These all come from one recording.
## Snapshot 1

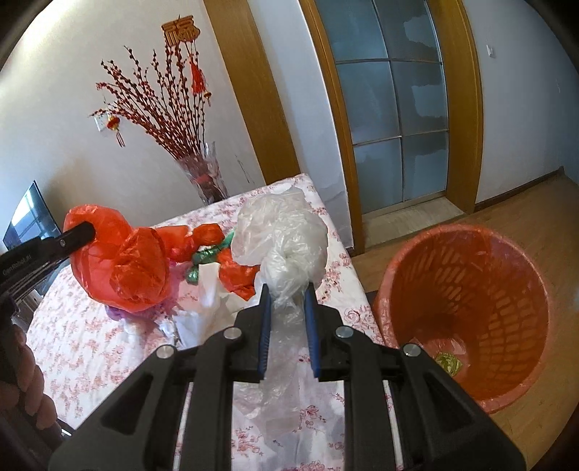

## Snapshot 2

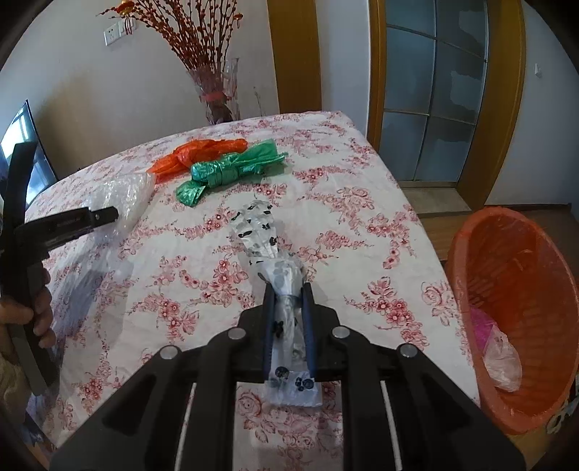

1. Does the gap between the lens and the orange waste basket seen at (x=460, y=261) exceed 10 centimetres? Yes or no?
yes
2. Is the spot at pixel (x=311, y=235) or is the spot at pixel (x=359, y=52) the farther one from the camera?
The spot at pixel (x=359, y=52), by depth.
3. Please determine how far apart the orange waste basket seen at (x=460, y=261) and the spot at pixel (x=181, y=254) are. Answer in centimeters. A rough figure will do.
Somewhere around 25 centimetres.
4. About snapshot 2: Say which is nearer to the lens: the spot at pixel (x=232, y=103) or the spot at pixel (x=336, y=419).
It's the spot at pixel (x=336, y=419).
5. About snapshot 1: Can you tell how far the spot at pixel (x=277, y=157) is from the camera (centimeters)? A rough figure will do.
Looks like 90 centimetres.
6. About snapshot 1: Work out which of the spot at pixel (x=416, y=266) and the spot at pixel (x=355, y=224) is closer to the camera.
It looks like the spot at pixel (x=416, y=266) is nearer.
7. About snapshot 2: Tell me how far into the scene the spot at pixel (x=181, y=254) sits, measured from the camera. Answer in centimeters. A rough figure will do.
It's 18 centimetres away.
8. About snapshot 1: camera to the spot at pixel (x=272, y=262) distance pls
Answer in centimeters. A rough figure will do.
That's 12 centimetres.
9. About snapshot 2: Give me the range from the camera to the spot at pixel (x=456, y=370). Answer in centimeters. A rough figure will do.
It's about 9 centimetres away.
